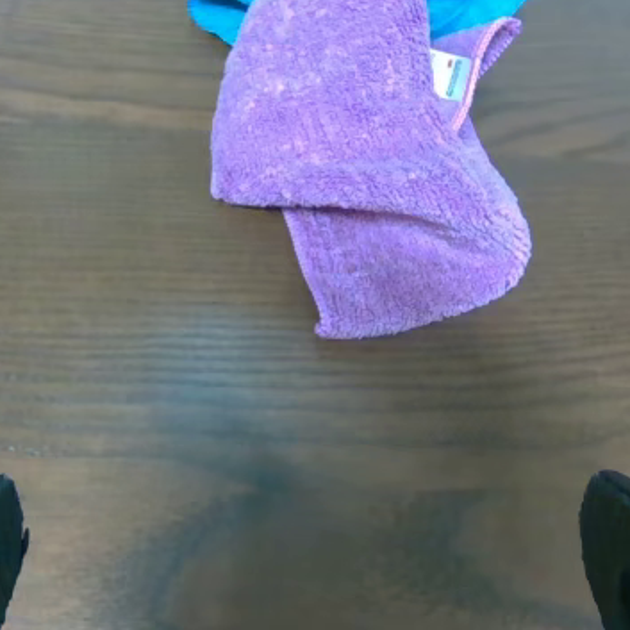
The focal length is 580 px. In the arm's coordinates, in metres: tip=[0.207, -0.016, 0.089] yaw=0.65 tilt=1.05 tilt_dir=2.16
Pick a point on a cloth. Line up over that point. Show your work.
Cloth: pixel (434, 245)
Spot straight below the gripper: (253, 610)
Error right in the picture ≈ 0.062 m
Error up in the picture ≈ 0.124 m
Picture right, in the arm's axes = (cos(yaw), sin(yaw)) = (cos(0.65), sin(0.65)) = (0.796, 0.605)
Picture up, in the arm's axes = (-sin(yaw), cos(yaw)) = (-0.605, 0.796)
Move = error right * picture right + error up * picture up = 0.062 * (0.796, 0.605) + 0.124 * (-0.605, 0.796) = (-0.026, 0.136) m
New position = tip + move = (0.207, -0.016) + (-0.026, 0.136) = (0.181, 0.120) m
Length of the move = sqrt((-0.026)^2 + 0.136^2) = 0.138 m
Lined up to begin with (within 0.02 m)? 0.138 >= 0.02, so no
